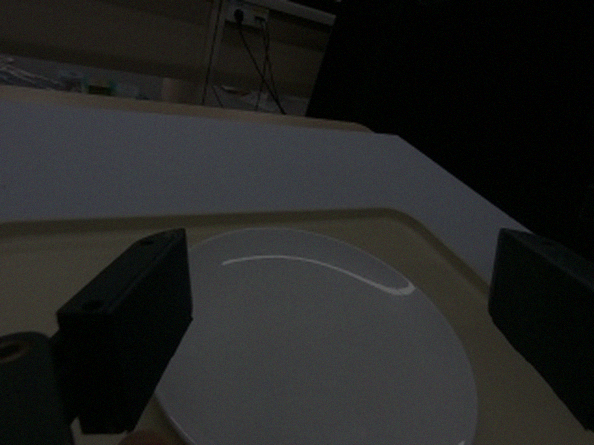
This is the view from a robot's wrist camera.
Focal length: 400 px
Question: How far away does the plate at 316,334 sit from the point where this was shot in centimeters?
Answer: approximately 26.4 cm

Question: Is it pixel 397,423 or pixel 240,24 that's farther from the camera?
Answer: pixel 240,24

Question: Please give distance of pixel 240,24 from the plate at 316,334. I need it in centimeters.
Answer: approximately 148.7 cm

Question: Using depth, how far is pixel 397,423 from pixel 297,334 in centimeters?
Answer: approximately 7.8 cm

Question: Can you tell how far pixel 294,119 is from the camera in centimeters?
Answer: approximately 67.3 cm

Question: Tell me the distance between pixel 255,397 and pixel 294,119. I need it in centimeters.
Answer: approximately 53.0 cm

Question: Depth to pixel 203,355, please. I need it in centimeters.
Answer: approximately 22.6 cm

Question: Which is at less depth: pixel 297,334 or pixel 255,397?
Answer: pixel 255,397

